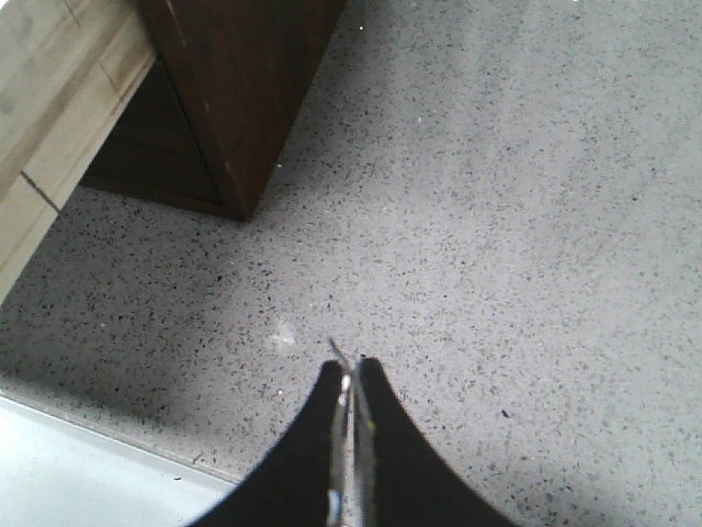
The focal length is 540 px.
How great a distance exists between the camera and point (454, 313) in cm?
28.5

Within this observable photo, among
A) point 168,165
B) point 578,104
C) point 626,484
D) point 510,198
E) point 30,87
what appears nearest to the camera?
point 30,87

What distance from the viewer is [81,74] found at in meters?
0.180

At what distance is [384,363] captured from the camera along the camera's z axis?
27.2 cm

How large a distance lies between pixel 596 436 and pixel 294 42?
0.262m

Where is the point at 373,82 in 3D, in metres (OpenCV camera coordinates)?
(0.018, -0.115, 0.371)

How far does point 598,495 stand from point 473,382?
0.070 meters

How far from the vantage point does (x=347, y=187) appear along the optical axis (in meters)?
0.328

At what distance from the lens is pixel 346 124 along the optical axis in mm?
353

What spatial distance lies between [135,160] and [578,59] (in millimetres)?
296

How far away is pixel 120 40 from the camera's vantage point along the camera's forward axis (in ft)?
0.637

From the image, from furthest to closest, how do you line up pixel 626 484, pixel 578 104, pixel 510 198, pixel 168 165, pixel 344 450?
pixel 578 104 > pixel 510 198 > pixel 168 165 > pixel 626 484 > pixel 344 450

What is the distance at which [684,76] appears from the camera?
0.362 m

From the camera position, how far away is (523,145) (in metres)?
0.339

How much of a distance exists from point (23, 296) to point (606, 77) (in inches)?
15.11

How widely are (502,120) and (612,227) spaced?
0.097m

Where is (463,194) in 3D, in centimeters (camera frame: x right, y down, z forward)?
(6.9, -3.3, 32.2)

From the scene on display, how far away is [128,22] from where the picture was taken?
0.196 meters

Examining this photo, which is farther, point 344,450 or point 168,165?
point 168,165

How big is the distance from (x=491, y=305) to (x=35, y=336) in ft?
0.792

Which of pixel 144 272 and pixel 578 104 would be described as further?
pixel 578 104

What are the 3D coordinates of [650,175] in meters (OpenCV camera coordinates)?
(0.180, -0.045, 0.323)

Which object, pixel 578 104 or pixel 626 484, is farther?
pixel 578 104
